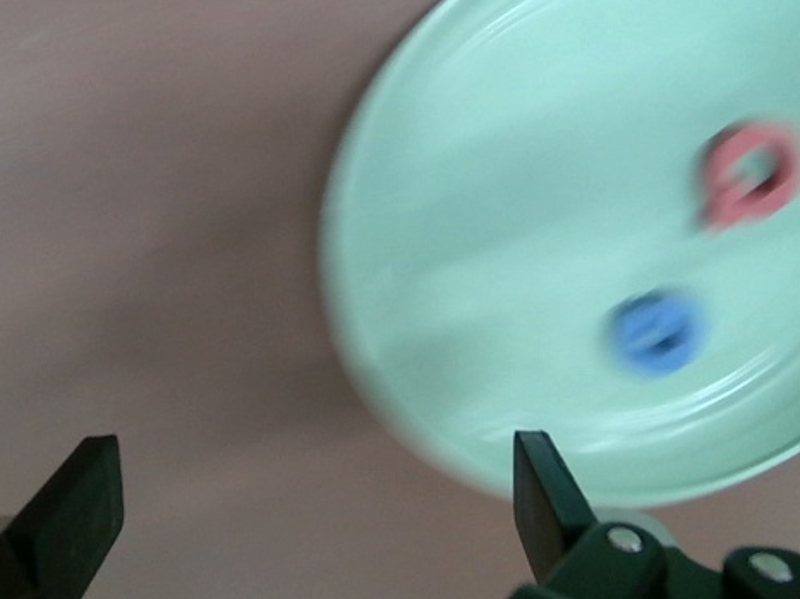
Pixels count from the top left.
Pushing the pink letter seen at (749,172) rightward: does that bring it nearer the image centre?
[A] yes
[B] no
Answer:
B
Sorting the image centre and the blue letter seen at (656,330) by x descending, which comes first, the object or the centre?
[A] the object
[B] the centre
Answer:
A
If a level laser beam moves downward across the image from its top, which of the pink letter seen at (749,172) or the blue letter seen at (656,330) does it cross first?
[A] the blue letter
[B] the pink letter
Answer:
B
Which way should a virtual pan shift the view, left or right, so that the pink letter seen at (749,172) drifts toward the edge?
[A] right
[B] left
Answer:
B
